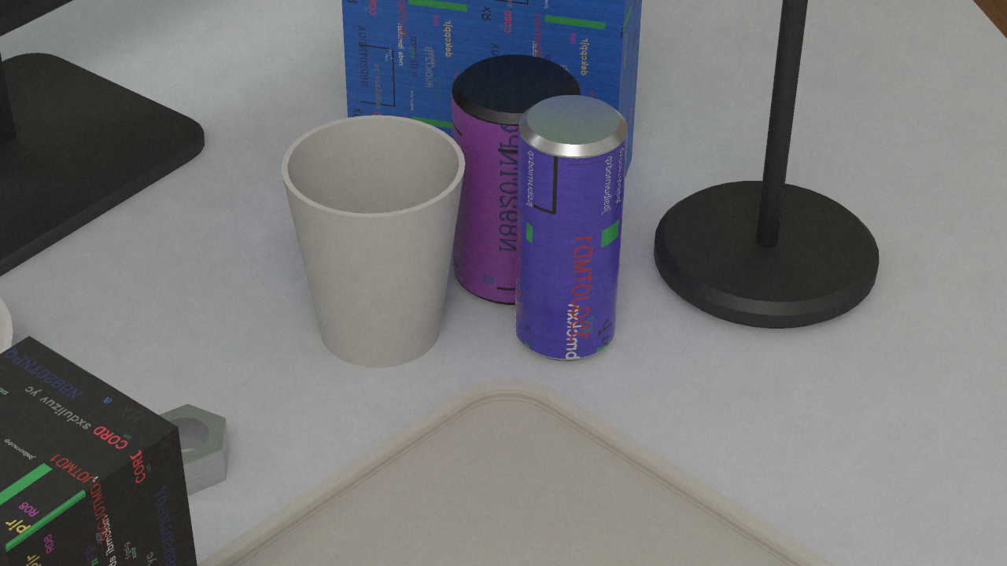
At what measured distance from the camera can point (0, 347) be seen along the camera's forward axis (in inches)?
34.12

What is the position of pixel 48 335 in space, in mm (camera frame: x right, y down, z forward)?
(-240, 28, 923)

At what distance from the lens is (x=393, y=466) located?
2.764ft

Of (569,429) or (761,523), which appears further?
(569,429)

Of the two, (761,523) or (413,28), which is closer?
(761,523)

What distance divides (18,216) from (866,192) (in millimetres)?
492

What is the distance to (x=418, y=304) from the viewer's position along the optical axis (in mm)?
882

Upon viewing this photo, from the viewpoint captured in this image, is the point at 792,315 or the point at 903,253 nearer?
the point at 792,315

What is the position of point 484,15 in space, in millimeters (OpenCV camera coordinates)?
(-10, -146, 954)

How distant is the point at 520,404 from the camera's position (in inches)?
34.61

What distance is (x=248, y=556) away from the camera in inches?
31.21

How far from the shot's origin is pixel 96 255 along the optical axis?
3.214 ft

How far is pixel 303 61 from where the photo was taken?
3.773 ft

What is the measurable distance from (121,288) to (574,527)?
302 millimetres

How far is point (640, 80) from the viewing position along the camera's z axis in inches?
44.70

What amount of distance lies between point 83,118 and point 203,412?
0.30 metres

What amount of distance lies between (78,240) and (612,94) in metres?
0.31
